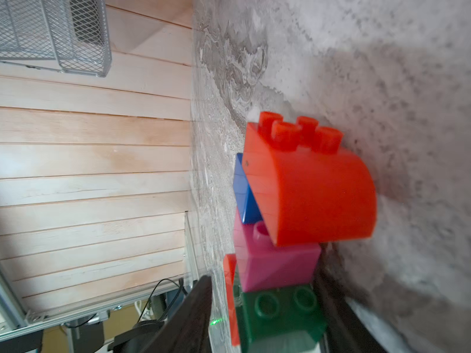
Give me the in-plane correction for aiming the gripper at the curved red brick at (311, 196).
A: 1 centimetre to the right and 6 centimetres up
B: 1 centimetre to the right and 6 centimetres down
A: 1 centimetre to the right and 6 centimetres up

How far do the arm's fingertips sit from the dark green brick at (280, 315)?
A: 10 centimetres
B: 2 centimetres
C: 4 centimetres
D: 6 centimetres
B: 2 centimetres

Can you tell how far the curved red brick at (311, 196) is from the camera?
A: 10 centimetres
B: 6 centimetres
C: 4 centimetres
B: 6 centimetres

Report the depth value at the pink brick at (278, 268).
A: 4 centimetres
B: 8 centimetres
B: 8 centimetres

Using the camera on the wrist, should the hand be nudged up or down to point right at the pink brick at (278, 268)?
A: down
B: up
B: up

